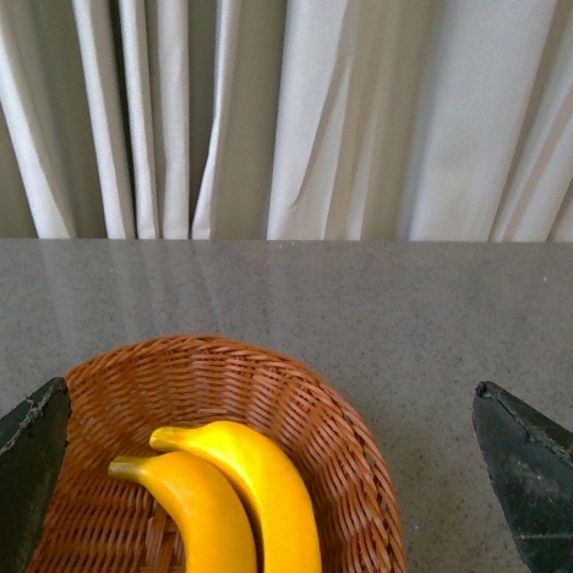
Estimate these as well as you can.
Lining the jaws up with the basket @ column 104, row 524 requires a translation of 0.090 m left and 0.219 m down.
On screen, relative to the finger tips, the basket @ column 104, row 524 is lower.
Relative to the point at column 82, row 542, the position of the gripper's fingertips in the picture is higher.
